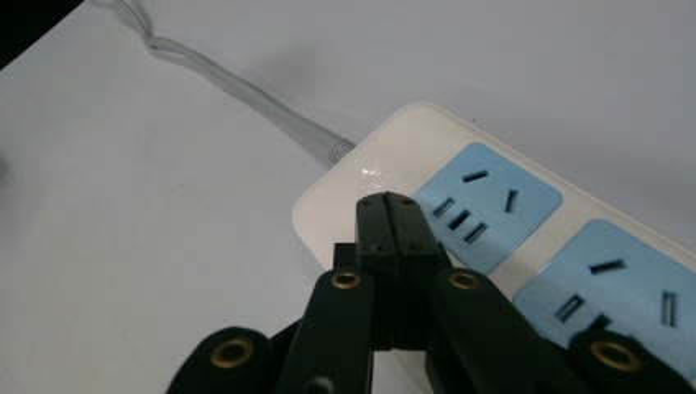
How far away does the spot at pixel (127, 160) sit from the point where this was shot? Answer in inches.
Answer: about 9.4 inches
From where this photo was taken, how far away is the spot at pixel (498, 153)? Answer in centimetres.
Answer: about 11.3 centimetres
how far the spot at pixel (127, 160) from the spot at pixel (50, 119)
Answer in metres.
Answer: about 0.148 metres
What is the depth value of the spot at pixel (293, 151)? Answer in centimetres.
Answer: about 18.5 centimetres
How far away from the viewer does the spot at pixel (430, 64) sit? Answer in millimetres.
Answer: about 183 millimetres
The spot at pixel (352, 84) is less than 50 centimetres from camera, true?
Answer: yes
